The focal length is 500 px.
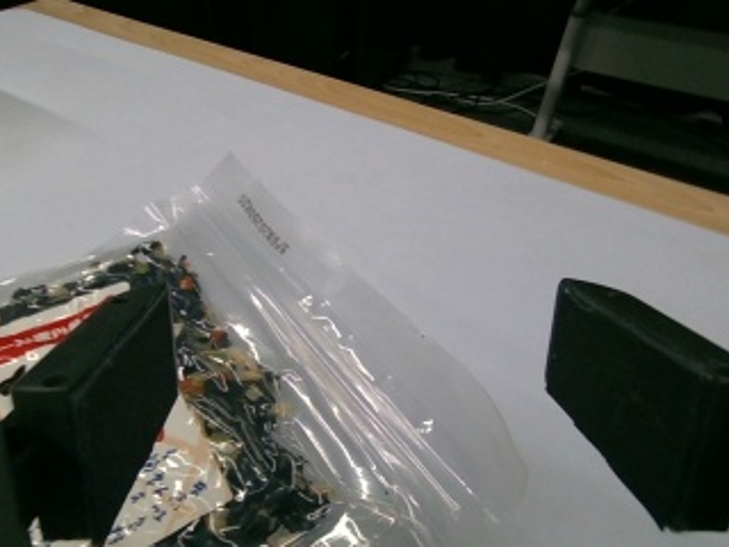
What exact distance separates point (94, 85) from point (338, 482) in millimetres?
346

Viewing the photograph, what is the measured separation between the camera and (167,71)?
37.1cm

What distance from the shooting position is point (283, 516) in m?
0.13

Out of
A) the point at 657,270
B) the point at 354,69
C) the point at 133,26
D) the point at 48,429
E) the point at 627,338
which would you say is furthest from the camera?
the point at 354,69

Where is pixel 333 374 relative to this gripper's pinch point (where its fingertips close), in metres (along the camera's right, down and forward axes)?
(-0.011, 0.032, 0.075)

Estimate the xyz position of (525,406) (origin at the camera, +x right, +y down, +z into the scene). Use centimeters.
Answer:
(5.7, 4.8, 18.4)

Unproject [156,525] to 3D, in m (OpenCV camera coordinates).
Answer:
(-0.055, 0.066, 0.125)

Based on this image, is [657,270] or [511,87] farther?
[511,87]

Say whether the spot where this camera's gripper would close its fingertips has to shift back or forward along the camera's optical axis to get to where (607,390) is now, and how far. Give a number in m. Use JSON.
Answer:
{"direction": "back", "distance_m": 0.028}

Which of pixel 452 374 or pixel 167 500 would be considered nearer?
pixel 167 500

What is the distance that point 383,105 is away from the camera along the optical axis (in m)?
0.38

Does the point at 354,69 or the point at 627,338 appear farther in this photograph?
the point at 354,69

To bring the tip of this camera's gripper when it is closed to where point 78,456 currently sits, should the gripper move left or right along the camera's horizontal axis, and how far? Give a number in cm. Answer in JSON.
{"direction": "left", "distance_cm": 3.5}

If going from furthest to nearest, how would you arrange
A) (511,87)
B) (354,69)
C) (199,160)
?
(511,87), (354,69), (199,160)

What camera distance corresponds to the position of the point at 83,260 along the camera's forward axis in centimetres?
22.0

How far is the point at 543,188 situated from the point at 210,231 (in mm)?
182

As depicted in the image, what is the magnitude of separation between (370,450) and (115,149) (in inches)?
9.40

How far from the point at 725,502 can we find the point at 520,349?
13.2cm

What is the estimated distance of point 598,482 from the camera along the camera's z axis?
0.17 meters

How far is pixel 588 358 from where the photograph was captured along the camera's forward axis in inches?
3.50

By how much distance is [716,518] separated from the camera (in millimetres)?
71

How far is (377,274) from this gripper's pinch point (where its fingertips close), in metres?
0.12

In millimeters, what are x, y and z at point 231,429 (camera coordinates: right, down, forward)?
(-41, 47, 147)

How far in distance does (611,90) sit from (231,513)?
2.08 meters

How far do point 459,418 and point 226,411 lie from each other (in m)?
0.08

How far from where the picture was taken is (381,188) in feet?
0.90

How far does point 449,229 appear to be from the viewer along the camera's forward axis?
0.25m
